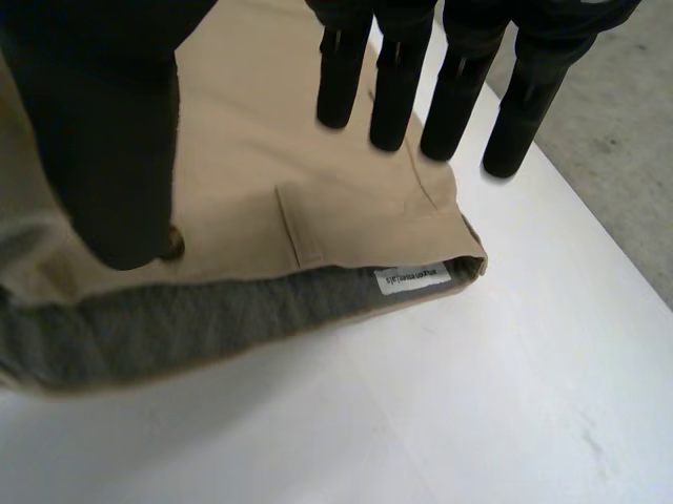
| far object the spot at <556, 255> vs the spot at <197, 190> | the spot at <556, 255> |
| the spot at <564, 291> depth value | 406 millimeters |
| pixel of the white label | <411, 278> |
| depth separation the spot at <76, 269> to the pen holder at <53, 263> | not in this picture |
